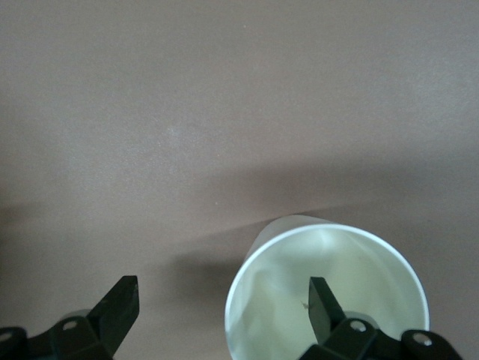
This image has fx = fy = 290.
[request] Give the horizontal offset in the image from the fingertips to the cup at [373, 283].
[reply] Probably 0.085 m right.
